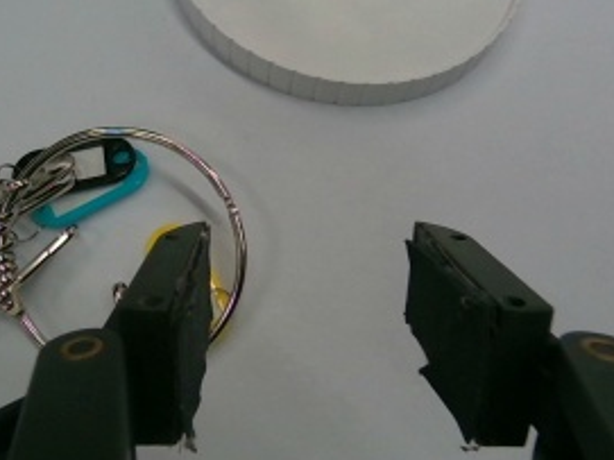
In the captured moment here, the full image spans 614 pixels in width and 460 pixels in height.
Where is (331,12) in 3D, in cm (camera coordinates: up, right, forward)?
(9.6, 1.1, 21.8)

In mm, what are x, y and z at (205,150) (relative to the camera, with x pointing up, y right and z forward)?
(33, -42, 202)

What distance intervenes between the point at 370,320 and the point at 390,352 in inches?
0.54

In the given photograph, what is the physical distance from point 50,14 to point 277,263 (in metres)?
0.153

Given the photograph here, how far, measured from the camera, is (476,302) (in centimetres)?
7.6

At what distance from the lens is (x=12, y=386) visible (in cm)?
16.2

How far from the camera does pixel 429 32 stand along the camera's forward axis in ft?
0.729

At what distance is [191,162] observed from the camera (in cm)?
19.0

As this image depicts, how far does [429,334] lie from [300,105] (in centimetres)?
14.5

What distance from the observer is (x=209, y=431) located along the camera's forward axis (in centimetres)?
16.8

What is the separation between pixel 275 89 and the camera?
0.707 ft

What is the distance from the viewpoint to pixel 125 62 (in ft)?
0.689

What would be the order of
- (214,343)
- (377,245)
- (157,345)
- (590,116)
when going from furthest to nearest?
1. (590,116)
2. (377,245)
3. (214,343)
4. (157,345)

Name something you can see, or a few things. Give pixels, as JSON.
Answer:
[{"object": "big key ring", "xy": [225, 218]}]

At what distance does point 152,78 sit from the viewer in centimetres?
20.9

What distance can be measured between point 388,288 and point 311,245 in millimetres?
34

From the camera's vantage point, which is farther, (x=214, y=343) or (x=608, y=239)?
(x=608, y=239)

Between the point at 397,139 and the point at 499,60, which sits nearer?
the point at 397,139
